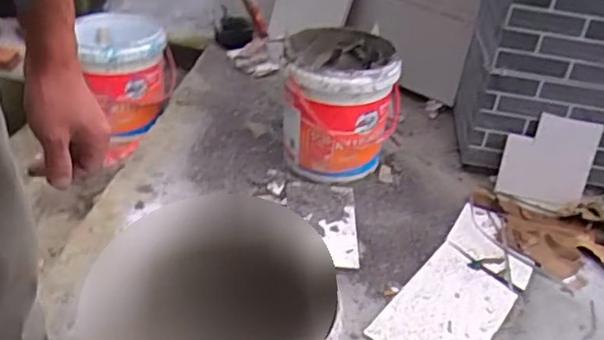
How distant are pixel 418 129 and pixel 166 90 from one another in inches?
33.86

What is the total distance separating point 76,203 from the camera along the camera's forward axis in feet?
5.636

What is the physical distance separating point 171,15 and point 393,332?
1838 millimetres

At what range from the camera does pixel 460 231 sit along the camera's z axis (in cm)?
162.5

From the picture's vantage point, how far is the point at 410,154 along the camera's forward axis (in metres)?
1.978

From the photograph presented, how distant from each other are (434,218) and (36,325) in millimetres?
1085

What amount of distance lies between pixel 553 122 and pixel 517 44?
263mm

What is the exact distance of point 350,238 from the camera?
1.535 m

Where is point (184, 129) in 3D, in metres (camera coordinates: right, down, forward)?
(-0.364, -0.125, 1.899)

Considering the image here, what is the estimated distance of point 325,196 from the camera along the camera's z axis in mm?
1640

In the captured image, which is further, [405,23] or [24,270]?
[405,23]

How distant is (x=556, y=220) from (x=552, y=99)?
1.148 feet

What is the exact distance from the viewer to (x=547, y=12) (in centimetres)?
164.0

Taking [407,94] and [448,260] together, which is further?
[407,94]

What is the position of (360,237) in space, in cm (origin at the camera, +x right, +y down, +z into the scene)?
(14.9, 17.0, 154.5)

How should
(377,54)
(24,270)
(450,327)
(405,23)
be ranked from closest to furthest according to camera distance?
(24,270) → (450,327) → (377,54) → (405,23)

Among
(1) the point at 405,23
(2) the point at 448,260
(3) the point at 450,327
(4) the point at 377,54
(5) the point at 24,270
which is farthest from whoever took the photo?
(1) the point at 405,23

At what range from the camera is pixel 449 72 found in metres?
2.148

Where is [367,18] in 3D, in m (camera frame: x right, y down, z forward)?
(0.241, -0.555, 2.240)

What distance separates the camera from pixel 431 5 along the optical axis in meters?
2.107

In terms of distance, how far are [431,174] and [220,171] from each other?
0.640 meters

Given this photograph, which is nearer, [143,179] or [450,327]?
[450,327]

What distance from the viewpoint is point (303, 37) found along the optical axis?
1729mm
